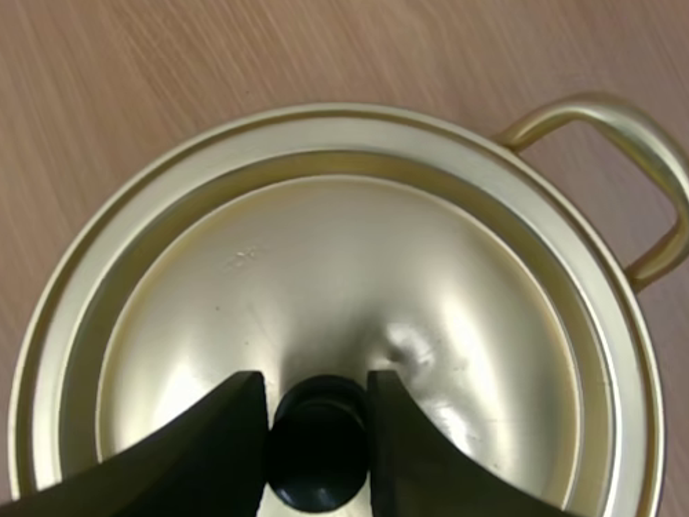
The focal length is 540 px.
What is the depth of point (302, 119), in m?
0.139
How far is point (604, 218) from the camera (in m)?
0.212
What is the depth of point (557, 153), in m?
0.214
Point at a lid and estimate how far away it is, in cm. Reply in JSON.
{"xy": [317, 239], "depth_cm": 14.4}
